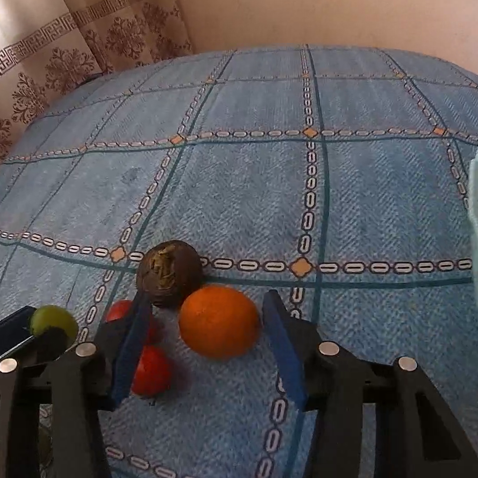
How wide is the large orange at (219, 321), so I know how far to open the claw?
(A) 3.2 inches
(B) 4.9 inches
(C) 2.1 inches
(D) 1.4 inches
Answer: D
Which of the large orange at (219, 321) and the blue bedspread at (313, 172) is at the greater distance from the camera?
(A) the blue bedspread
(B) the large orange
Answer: A
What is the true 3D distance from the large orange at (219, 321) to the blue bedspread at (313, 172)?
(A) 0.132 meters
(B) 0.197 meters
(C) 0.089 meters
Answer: A
